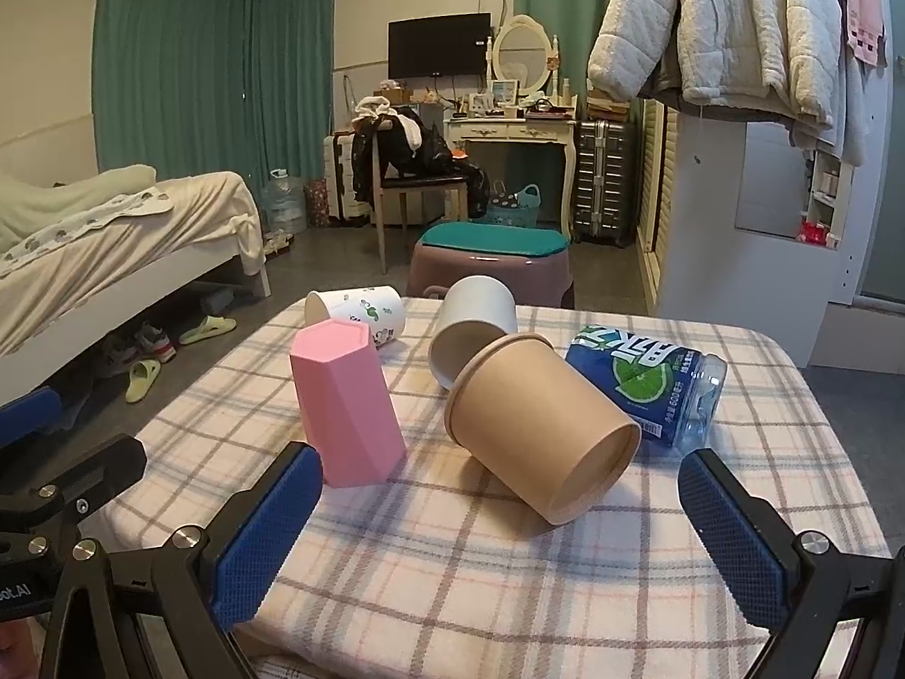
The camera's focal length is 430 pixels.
Operator: Someone says the plain white cup at pixel (477, 310) is farther from the camera than the brown paper cup at pixel (520, 407). Are they right?
Robot: yes
Operator: In this photo, which edge of the pink hexagonal cup at pixel (350, 422) faces toward the brown paper cup at pixel (520, 407): left or right?
Robot: right
Operator: To nest the brown paper cup at pixel (520, 407) onto the pink hexagonal cup at pixel (350, 422), which horizontal direction must the brown paper cup at pixel (520, 407) move as the camera sees it: right or left?
Robot: left
Operator: Dragging both straight at the camera, does the brown paper cup at pixel (520, 407) reach it before the plain white cup at pixel (477, 310)?
Robot: yes
